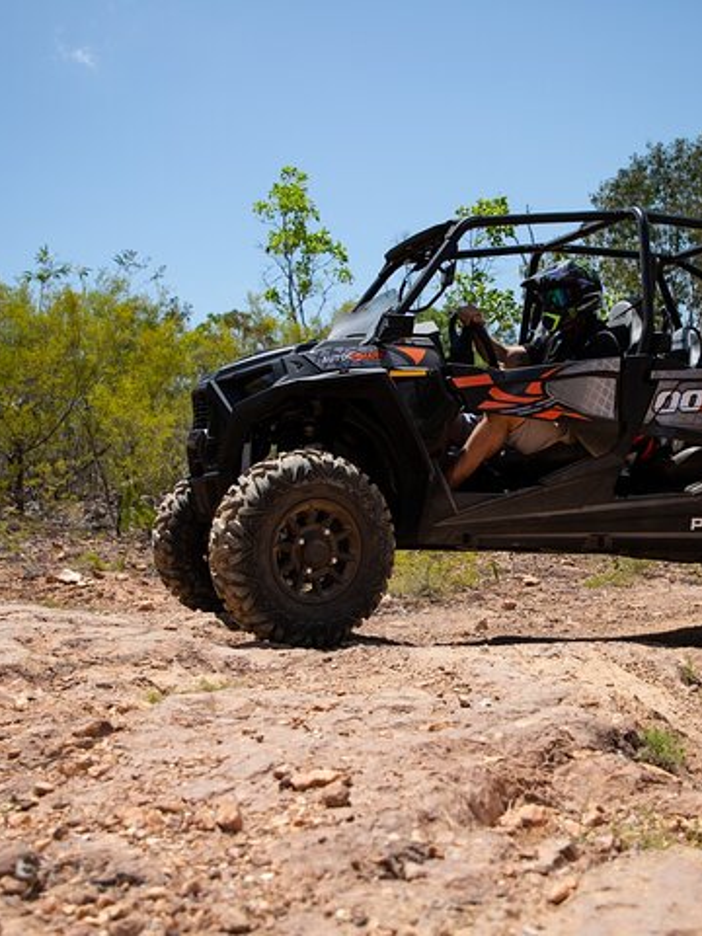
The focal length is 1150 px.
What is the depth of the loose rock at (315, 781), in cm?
288.3
